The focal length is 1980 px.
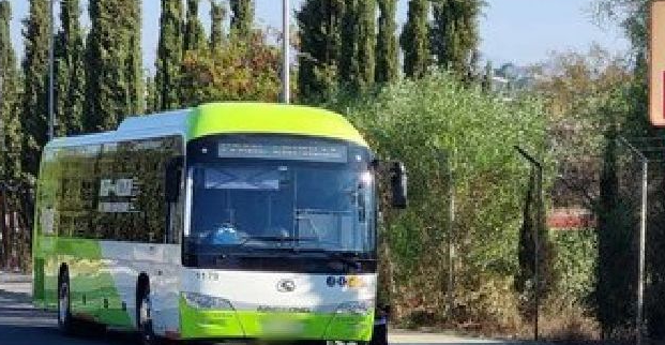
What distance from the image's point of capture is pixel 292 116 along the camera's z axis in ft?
87.3

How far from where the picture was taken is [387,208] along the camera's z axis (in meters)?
34.8

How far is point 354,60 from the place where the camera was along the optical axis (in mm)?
39238

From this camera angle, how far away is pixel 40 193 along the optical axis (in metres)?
37.3

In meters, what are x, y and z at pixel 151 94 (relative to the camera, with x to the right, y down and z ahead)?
(-6.00, -2.58, 65.89)

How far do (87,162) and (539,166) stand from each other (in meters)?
7.95

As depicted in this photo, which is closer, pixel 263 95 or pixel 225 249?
pixel 225 249

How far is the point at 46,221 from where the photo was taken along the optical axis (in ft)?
119

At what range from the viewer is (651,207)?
86.1 feet

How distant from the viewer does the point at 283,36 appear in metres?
34.9

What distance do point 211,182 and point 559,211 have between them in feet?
51.3

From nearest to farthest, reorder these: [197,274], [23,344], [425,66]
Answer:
[197,274]
[23,344]
[425,66]

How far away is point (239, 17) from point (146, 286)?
38.4 metres

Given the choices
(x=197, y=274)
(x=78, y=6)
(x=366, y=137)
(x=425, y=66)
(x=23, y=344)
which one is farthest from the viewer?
(x=78, y=6)

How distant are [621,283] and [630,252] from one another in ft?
1.43

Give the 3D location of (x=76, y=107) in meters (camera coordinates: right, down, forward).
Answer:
(-8.11, -2.05, 62.95)

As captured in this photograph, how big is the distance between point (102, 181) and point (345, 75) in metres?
9.32

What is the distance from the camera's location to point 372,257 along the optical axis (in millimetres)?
25844

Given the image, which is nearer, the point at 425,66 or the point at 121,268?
the point at 121,268

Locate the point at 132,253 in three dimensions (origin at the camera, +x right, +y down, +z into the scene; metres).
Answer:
(-2.86, 1.15, 28.36)

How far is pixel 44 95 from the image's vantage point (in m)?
65.3

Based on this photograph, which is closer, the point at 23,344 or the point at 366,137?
the point at 23,344

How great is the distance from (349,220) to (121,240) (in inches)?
186
